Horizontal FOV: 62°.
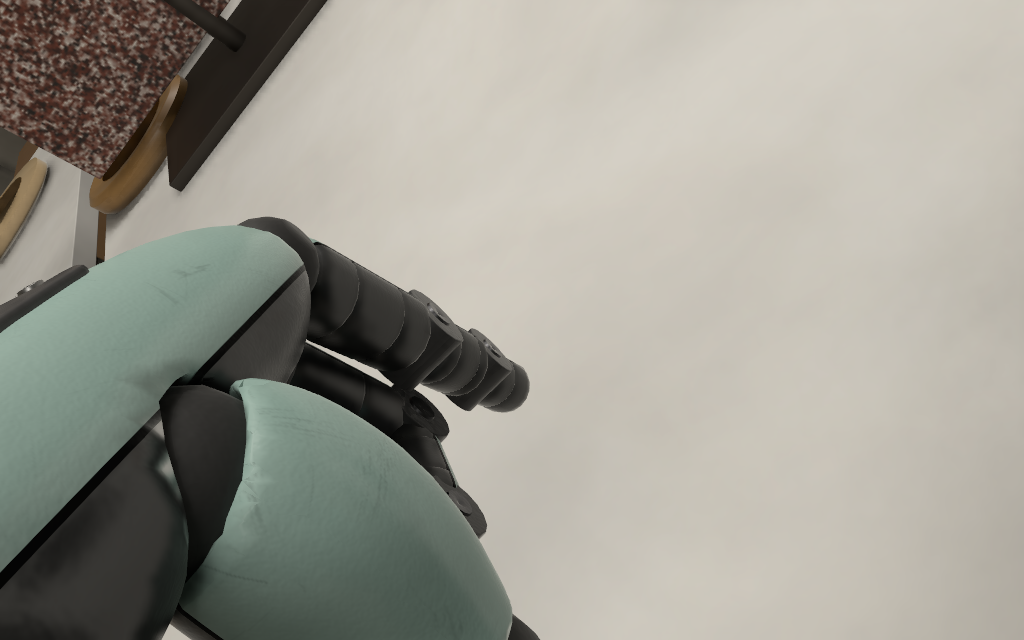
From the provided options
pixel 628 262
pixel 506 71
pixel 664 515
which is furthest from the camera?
pixel 506 71

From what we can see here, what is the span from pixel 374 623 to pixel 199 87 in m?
1.269

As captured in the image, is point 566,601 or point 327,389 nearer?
point 327,389

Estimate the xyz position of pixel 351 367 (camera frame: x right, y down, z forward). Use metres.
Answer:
(-0.027, 0.008, 0.145)

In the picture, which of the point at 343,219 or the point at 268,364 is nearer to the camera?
the point at 268,364

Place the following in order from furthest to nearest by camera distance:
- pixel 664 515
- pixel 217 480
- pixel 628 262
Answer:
pixel 628 262, pixel 664 515, pixel 217 480

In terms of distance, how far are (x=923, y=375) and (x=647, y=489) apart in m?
0.137

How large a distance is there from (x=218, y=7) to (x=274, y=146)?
296 millimetres

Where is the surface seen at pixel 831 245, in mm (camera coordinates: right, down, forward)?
(151, -35, 406)

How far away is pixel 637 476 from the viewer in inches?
16.81

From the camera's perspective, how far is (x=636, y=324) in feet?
1.544

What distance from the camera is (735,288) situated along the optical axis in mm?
434

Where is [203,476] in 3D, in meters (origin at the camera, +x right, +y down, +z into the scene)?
(-0.026, 0.013, 0.073)

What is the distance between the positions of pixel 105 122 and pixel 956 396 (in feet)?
3.745

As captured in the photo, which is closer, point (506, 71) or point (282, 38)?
point (506, 71)

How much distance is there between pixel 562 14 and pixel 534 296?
0.251 metres

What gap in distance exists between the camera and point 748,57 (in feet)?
1.636

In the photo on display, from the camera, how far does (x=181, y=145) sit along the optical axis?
1157 millimetres

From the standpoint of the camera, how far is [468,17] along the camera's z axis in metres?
0.769

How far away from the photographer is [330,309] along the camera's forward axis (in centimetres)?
12.7

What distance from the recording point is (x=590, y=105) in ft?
1.921

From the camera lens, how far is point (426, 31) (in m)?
0.817

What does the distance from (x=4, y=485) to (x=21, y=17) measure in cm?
121.6
